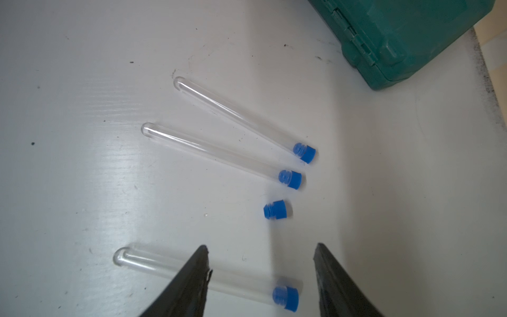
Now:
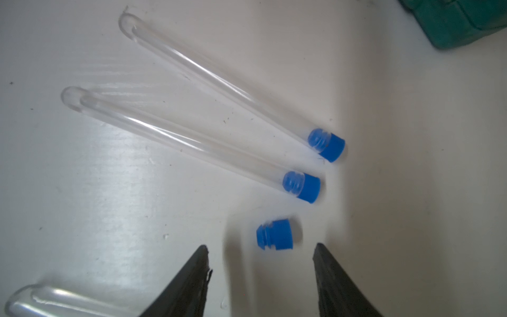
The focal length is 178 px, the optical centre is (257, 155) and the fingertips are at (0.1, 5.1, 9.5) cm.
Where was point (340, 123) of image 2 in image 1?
[313, 138]
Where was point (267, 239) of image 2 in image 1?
[270, 213]
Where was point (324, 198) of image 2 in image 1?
[305, 186]
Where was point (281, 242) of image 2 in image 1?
[279, 214]
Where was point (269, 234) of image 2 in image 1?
[271, 210]
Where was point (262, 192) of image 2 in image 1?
[265, 184]
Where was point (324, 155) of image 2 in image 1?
[304, 159]
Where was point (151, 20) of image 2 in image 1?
[190, 78]
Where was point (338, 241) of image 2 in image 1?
[316, 214]
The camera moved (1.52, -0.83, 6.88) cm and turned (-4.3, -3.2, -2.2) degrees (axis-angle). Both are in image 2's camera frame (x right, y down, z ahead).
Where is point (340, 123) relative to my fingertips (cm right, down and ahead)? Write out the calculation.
Same point in image 1: (313, 138)
Lens distortion: small, but non-square pixels can throw off triangulation
Depth ≈ 13.3 cm
Right of the camera ≈ 6.2 cm
Down from the camera ≈ -2.2 cm
Offset = (right, down, depth) − fingertips = (6.2, -2.2, 13.3) − (0.1, 5.1, 9.5) = (6.1, -7.3, 3.8) cm
Between the fingers? no
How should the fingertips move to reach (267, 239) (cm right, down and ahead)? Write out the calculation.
Same point in image 1: (270, 213)
Lens distortion: small
Corrected for the turn = (270, 213) rotated by (4.3, 3.2, 2.2) degrees = (278, 199)
Shift in y = 199 − 239 = -40 px
Pixels from centre = 199 − 155 = 44 px
Depth = (focal length × move down − pixels from centre × move ahead) / shift = (178 × (-0.83) − 44 × 6.88) / (-40) = (-147.74 − 302.72) / (-40) = -450.46 / (-40) = 11.3 cm
Right of the camera ≈ 0.6 cm
Down from the camera ≈ 5.0 cm
Offset = (right, down, depth) − fingertips = (0.6, 5.0, 11.3) − (0.1, 5.1, 9.5) = (0.5, -0.1, 1.8) cm
Between the fingers? no
